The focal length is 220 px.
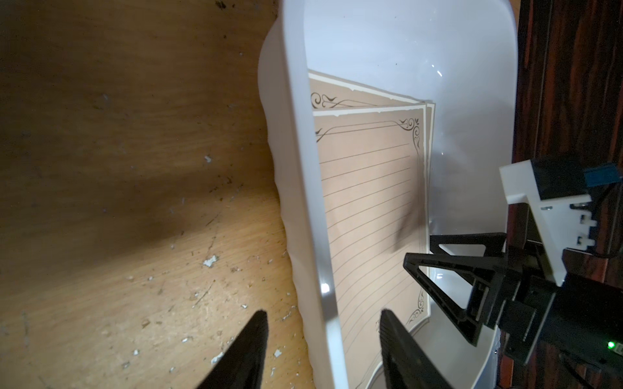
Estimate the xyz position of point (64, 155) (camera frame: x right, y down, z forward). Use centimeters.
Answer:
(-10.7, -1.6, 9.1)

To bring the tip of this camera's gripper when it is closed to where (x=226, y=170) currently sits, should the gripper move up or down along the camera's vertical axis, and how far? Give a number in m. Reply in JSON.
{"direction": "up", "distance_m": 0.065}

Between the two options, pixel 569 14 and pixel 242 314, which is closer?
pixel 242 314

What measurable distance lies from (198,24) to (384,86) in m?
0.141

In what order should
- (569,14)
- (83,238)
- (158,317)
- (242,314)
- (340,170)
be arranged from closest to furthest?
(83,238) < (158,317) < (242,314) < (340,170) < (569,14)

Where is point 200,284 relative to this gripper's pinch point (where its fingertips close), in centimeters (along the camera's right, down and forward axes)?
(-7.0, -0.2, 3.3)

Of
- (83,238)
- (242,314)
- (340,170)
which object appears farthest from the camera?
(340,170)

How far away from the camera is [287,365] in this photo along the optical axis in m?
0.174

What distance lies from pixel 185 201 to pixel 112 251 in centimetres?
3.7

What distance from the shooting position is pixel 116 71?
9.8 cm

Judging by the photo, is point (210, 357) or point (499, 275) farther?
point (499, 275)

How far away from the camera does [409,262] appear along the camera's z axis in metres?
0.213

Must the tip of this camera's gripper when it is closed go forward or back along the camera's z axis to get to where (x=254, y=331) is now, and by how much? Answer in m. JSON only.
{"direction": "back", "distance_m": 0.019}

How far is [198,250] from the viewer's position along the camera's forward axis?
0.126 meters

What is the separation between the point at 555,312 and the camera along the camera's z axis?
0.158 meters

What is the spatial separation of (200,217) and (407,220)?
7.93 inches

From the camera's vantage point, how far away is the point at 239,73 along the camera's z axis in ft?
0.419

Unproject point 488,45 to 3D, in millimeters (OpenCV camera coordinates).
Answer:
(143, -121, 185)

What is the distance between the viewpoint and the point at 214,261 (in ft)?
0.433

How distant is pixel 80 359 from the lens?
0.334 feet

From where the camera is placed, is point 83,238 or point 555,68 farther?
point 555,68

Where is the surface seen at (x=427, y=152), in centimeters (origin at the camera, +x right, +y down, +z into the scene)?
(12.2, -4.7, 24.6)

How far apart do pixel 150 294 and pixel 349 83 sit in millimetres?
179

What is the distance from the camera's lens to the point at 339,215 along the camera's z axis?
179 millimetres

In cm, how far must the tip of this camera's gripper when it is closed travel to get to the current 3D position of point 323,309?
0.5

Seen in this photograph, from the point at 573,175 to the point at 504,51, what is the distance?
0.113m

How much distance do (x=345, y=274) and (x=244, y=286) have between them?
0.087 meters
